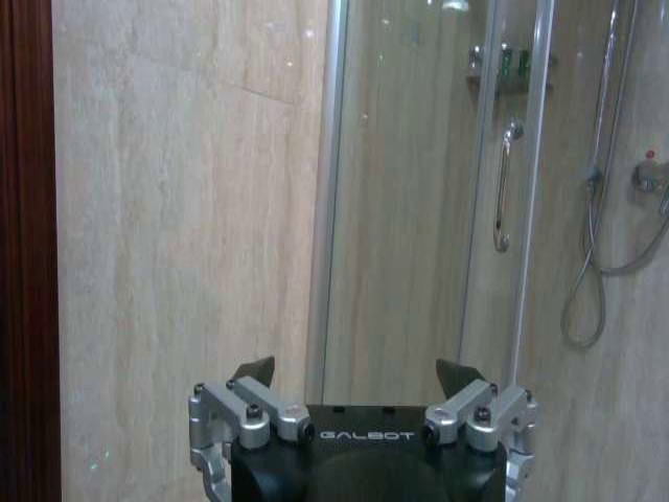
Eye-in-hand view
Of pixel (297, 190) and pixel (36, 458), the more remote from the camera is pixel (297, 190).
Measured from the camera, pixel (218, 198) is 66 cm away.
Relative to the camera, pixel (627, 154) sits at a depth of 103 cm.
The distance separating pixel (523, 109) and pixel (627, 154) is roughly 75 cm.
The picture puts pixel (94, 443) at a depth of 57 cm.
In camera coordinates, pixel (45, 397) has a depth of 51 cm.
Looking through the camera, pixel (523, 109) is about 55 cm away.
A string stretched from pixel (297, 190) to pixel (94, 443) would measure 51 cm.
